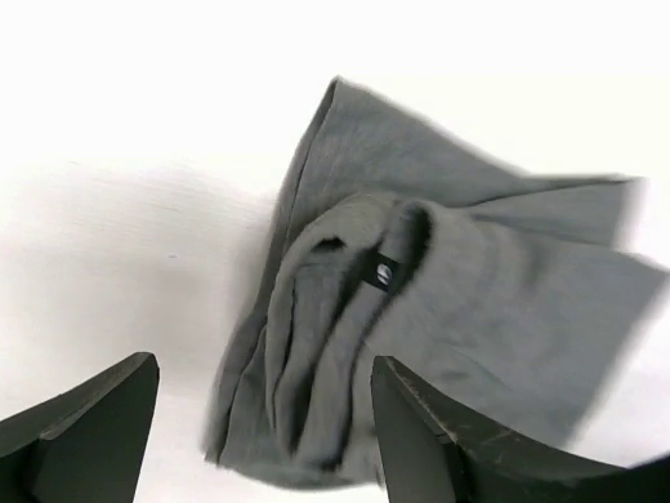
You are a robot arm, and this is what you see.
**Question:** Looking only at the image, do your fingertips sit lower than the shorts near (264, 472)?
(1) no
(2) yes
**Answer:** (1)

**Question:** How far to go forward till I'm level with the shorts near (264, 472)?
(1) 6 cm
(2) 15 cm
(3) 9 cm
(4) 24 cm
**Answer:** (1)

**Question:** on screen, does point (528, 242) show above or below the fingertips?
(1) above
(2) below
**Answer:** (1)

